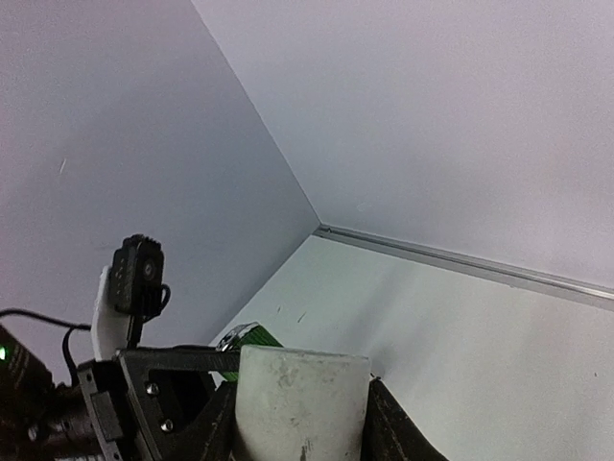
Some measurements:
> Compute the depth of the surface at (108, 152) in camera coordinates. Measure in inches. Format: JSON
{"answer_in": 19.6}
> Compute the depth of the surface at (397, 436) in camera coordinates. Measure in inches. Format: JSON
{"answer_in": 2.5}
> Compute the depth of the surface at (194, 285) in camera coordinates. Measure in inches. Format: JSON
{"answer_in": 25.2}
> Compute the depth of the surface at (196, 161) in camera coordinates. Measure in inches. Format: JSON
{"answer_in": 23.9}
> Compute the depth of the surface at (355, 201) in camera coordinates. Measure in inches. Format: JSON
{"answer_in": 26.2}
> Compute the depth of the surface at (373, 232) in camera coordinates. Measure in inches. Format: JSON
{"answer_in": 27.5}
